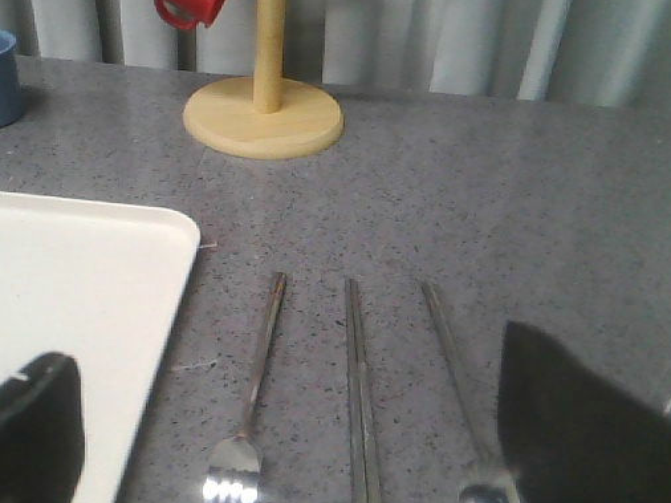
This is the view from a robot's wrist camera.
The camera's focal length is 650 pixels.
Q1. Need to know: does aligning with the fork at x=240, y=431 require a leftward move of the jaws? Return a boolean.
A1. true

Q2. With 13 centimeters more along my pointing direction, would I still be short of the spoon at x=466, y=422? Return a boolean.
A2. true

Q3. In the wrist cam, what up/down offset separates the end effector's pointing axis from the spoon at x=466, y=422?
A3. Approximately 15.1 centimeters down.

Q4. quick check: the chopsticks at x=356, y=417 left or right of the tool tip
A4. Right, no doubt.

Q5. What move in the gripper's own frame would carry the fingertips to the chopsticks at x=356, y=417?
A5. The gripper should go 3.4 centimeters right, 14.6 centimeters down and 18.4 centimeters forward.

